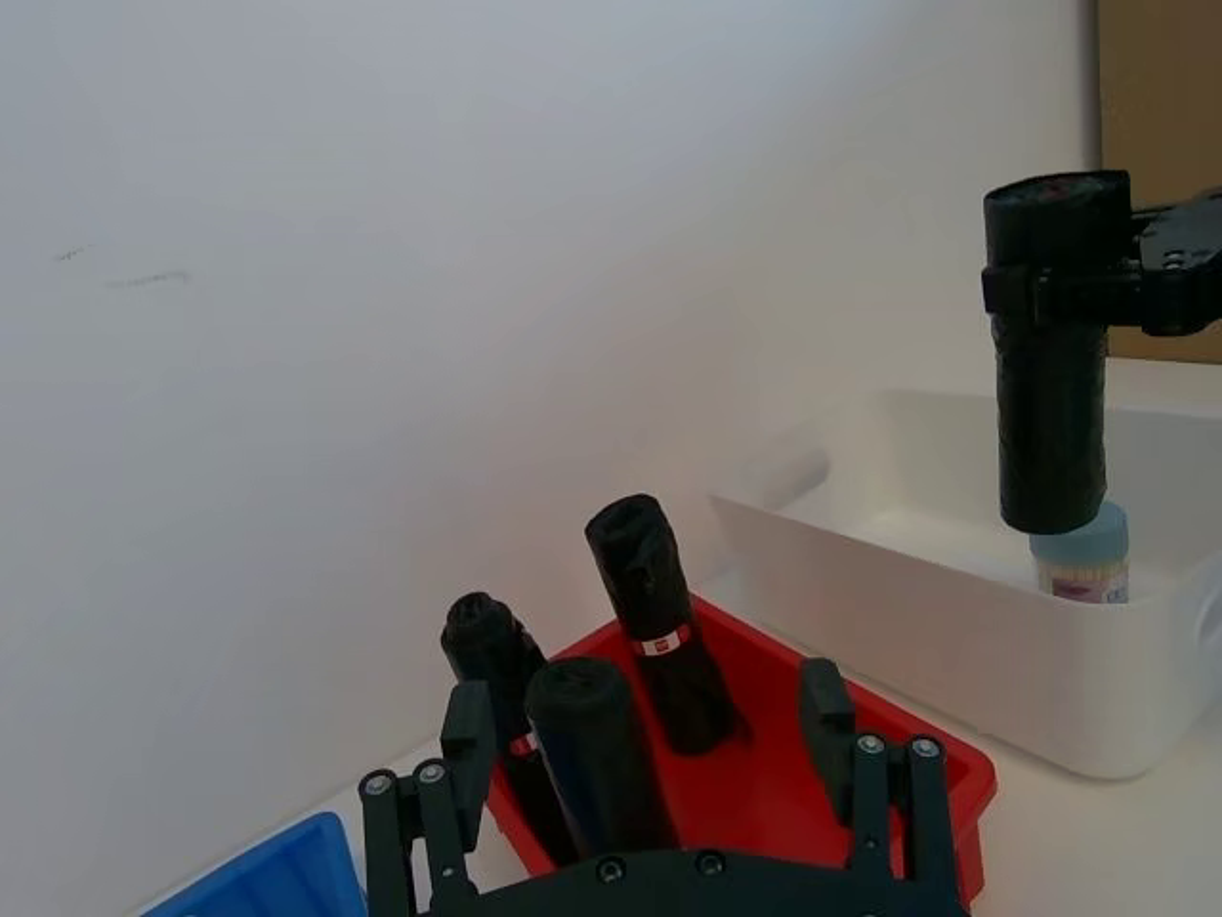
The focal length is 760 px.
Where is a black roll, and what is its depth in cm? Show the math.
Pixel: (594, 755)
Edge pixels: (549, 774), (647, 742)
Apparent size = √((647 − 549)² + (774 − 742)²) = 103 px
Actual size ≈ 3.9 cm
Distance from the camera = focal length × actual size ÷ apparent size = 760 × 3.9 ÷ 103 = 28.8 cm
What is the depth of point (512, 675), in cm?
35.9
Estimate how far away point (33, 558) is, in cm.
40.6
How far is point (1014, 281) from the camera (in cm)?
29.6
